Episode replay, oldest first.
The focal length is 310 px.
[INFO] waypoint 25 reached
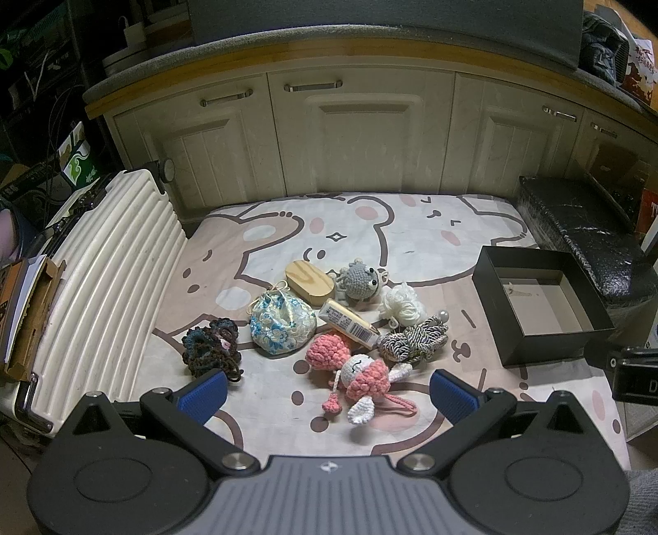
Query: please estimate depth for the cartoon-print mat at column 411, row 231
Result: 51.3 centimetres
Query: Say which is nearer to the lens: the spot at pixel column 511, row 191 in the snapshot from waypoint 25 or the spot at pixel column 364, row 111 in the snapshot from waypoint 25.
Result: The spot at pixel column 364, row 111 in the snapshot from waypoint 25
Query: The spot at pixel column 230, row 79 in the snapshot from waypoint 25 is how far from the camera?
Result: 39.3 centimetres
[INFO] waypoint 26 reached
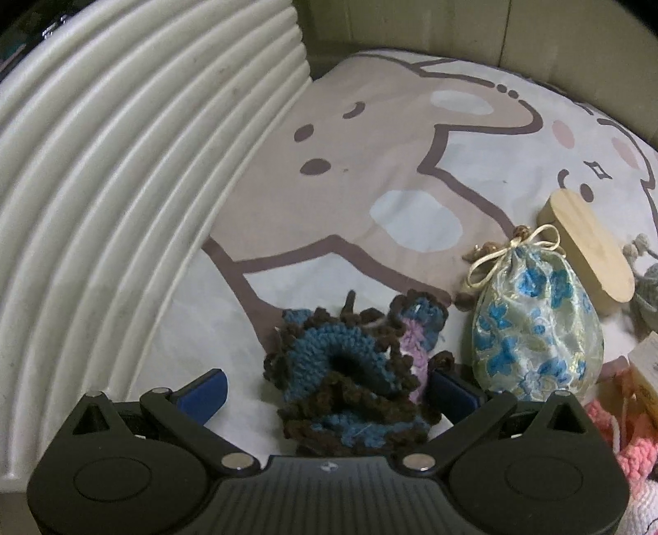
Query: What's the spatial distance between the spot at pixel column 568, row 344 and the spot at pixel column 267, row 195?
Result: 22.3 centimetres
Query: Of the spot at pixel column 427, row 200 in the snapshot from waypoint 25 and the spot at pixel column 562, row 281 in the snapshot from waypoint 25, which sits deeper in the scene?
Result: The spot at pixel column 427, row 200 in the snapshot from waypoint 25
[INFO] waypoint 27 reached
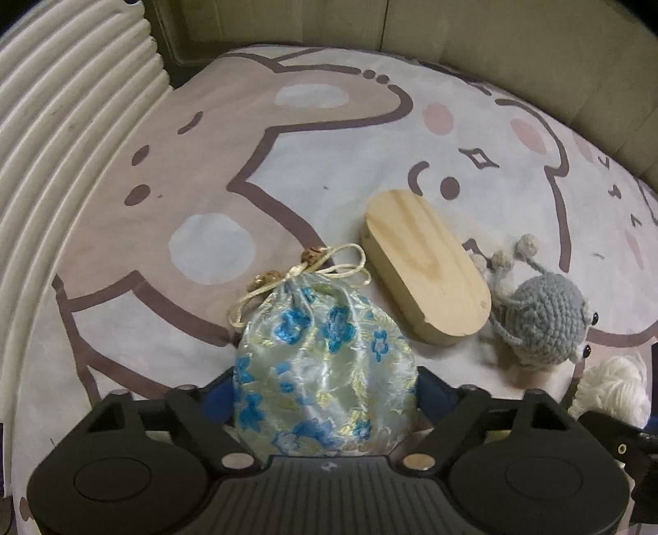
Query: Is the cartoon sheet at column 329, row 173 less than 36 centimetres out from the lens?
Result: Yep
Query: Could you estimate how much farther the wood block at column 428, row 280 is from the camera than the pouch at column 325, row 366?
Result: 4.0 centimetres
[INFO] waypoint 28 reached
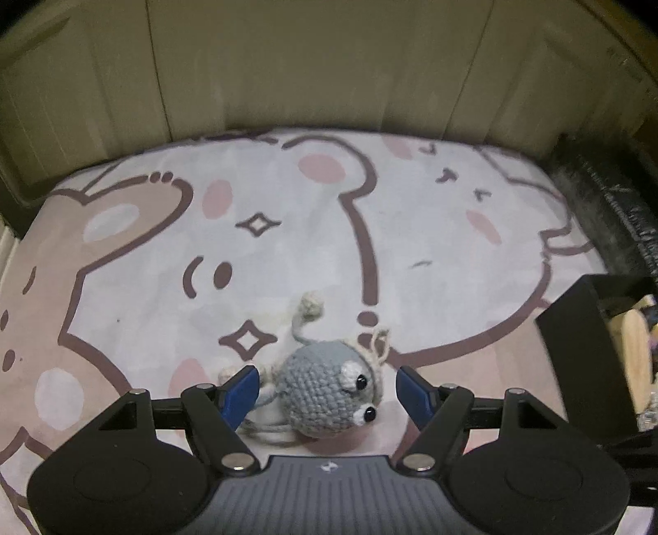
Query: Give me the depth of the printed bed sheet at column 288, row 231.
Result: 24.4 centimetres
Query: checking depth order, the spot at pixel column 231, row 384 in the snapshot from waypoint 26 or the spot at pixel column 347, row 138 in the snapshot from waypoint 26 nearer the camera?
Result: The spot at pixel column 231, row 384 in the snapshot from waypoint 26
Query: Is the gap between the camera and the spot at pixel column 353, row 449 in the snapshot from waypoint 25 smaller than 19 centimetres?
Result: Nope
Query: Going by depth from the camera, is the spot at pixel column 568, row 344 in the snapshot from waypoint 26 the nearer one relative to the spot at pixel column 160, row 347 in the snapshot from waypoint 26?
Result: Yep
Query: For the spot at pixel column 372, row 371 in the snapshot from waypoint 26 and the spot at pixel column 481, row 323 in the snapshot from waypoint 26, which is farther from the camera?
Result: The spot at pixel column 481, row 323 in the snapshot from waypoint 26
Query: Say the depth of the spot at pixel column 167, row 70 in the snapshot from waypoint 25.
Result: 32.9 centimetres
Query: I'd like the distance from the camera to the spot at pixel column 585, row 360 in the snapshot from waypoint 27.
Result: 16.3 centimetres
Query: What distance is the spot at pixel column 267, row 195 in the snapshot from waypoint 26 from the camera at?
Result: 22.6 centimetres
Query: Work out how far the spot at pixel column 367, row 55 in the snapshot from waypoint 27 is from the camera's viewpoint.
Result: 25.8 centimetres
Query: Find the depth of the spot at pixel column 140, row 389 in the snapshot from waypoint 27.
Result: 14.9 centimetres
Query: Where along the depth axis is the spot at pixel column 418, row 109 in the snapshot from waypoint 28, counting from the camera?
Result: 29.9 centimetres
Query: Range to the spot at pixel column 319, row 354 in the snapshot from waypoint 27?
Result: 11.4 centimetres
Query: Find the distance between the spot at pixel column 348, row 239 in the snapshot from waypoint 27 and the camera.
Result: 18.5 centimetres
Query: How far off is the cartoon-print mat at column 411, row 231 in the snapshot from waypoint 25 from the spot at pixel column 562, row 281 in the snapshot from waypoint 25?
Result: 28.1 centimetres
